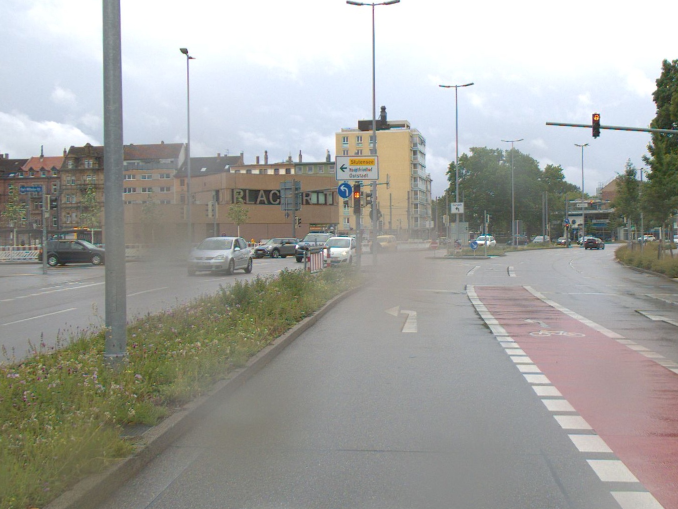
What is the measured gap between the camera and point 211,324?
11.5 metres

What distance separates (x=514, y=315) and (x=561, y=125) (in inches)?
617

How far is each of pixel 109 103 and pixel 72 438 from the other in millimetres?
3876

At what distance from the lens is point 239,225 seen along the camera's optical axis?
71807 millimetres

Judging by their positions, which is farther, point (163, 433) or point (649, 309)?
point (649, 309)

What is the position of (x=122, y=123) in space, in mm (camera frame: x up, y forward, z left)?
(1242, 8137, 2147)

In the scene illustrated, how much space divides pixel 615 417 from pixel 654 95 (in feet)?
221

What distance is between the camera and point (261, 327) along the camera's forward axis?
37.9 feet

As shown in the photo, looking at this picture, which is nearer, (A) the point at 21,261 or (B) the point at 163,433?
(B) the point at 163,433

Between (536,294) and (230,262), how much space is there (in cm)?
1399

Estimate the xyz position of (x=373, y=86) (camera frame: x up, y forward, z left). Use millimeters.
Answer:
(7817, 39358, -1699)

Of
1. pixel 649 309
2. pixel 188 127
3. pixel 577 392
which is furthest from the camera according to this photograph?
pixel 188 127

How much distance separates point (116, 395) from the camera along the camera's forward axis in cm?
645

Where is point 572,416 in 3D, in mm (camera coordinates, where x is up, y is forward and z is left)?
(-1334, 6883, -2012)

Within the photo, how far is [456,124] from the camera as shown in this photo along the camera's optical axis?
59.3 meters

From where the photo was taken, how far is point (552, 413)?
23.4 ft

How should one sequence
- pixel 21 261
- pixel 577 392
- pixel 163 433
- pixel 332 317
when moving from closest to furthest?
pixel 163 433 → pixel 577 392 → pixel 332 317 → pixel 21 261

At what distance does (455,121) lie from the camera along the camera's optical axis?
59000 mm

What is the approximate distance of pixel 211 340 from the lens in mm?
10313

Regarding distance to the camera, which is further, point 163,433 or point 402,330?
point 402,330

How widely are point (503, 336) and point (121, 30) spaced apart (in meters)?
7.20

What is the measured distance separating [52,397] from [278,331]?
5.36 meters

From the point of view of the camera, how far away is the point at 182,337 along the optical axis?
32.2 feet
